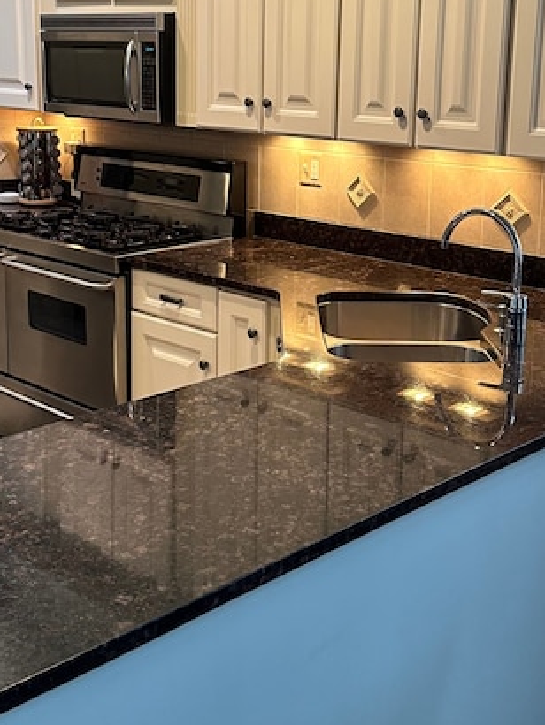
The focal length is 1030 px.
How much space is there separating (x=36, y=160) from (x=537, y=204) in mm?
2168

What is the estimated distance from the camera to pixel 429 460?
1.73 metres

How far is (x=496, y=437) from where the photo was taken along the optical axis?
1832mm

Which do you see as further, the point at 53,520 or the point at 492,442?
the point at 492,442

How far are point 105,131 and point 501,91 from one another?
2.17 metres

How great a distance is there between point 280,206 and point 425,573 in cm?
209

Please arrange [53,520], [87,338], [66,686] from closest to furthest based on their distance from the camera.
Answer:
1. [66,686]
2. [53,520]
3. [87,338]

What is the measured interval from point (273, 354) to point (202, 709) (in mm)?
1589

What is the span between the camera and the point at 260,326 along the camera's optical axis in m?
2.93

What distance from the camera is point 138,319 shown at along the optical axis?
332 centimetres

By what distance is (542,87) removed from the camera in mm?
2470

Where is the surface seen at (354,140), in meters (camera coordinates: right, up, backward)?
(0.24, 0.64, -2.92)

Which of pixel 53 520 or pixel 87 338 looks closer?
pixel 53 520

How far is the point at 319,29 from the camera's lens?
2.93 m

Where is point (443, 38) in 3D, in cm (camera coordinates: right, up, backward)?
(45, 85, -263)

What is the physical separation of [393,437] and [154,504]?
48 cm

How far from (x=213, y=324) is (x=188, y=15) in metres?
1.08

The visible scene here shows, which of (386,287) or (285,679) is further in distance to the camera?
(386,287)

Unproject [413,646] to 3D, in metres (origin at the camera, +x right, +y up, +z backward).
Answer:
(0.23, -0.46, -1.75)

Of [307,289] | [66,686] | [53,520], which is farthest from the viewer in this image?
[307,289]

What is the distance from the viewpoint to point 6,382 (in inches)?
154

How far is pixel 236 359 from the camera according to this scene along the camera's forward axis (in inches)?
120

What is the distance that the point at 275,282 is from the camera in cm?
297
